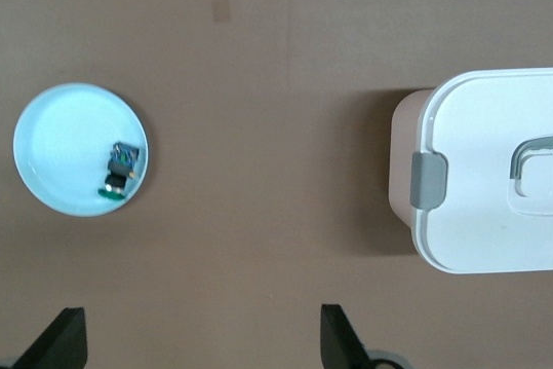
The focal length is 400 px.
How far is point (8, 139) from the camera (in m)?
0.564
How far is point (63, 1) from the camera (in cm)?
53.3
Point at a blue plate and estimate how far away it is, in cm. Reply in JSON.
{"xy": [69, 127], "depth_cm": 56.2}
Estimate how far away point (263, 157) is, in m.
0.585
